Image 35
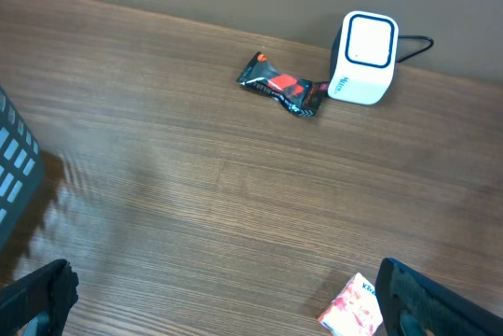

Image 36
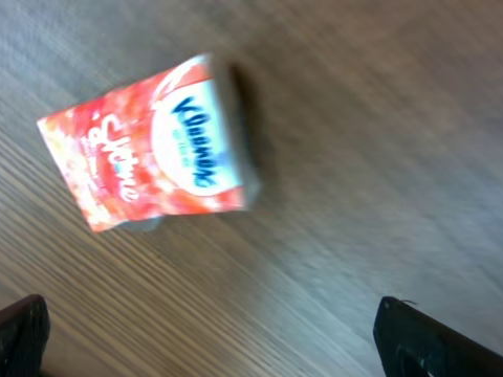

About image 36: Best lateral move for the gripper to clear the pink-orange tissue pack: right.
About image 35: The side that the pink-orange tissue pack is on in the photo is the right.
